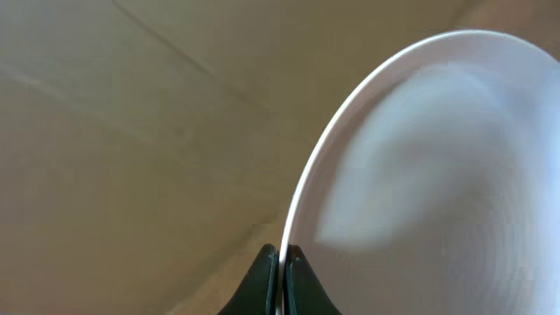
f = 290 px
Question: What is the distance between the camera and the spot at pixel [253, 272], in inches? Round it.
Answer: 3 in.

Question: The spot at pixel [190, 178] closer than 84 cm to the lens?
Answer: Yep.

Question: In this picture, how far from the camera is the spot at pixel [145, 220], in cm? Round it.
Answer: 52 cm.

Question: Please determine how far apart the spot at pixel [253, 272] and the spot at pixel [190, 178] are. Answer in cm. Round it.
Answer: 44 cm.

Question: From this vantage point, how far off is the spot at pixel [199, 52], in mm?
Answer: 385 mm.

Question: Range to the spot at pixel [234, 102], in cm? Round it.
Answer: 43 cm.

